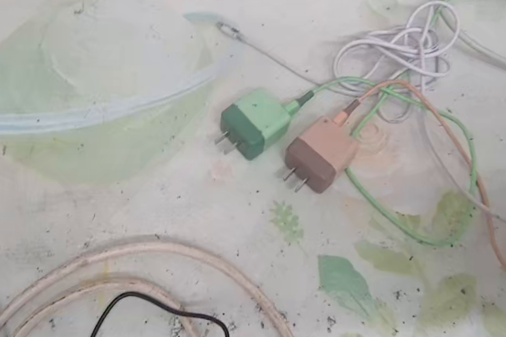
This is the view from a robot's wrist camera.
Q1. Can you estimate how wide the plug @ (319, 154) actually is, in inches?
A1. 2.0

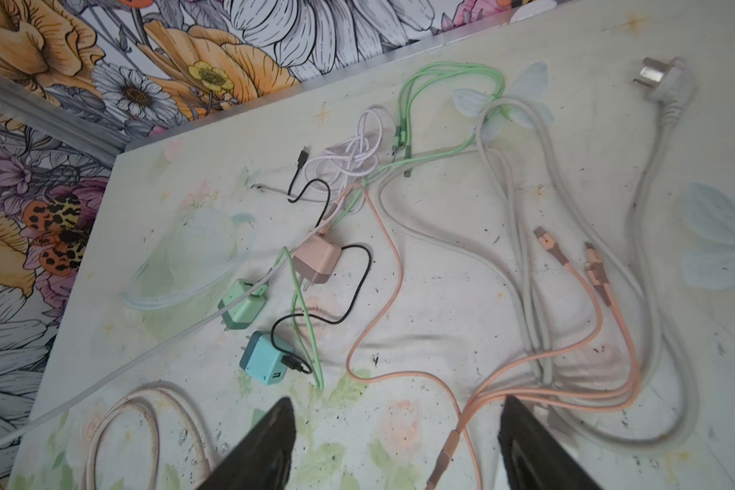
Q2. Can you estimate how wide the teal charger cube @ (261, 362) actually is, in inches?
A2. 2.0

